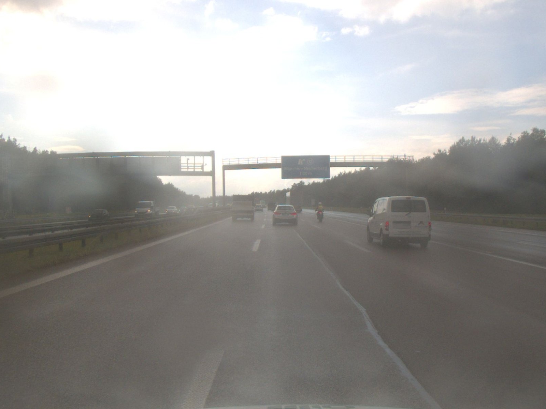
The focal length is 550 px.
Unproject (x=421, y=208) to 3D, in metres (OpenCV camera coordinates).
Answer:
(5.03, 0.14, 18.57)

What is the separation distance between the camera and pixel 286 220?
39.1 m

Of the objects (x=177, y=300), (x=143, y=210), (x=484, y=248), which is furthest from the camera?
(x=143, y=210)

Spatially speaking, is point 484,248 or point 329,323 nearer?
point 329,323

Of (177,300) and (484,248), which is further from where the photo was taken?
(484,248)

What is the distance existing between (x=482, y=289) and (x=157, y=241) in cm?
1462

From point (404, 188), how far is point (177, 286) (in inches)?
423

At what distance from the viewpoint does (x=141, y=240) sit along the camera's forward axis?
2268cm

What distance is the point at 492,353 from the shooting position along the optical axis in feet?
18.5

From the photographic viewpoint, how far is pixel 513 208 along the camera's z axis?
72249mm

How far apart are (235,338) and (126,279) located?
208 inches

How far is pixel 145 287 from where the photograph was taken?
10071 millimetres

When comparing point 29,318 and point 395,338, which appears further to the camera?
point 29,318

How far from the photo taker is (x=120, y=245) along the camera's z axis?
19.4 m

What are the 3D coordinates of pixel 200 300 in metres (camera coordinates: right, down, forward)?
(-1.14, 1.44, 8.71)

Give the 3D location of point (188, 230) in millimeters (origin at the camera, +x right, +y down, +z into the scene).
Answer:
(-4850, 1396, 31628)

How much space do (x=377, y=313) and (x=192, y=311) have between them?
2626 mm

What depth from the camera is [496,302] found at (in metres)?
8.66

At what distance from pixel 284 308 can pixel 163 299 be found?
6.47ft

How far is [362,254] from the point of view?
18.7m

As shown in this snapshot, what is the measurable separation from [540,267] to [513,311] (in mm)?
6462

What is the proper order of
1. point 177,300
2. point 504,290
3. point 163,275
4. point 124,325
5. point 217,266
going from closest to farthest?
point 124,325 < point 177,300 < point 504,290 < point 163,275 < point 217,266

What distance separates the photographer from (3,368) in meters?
5.13
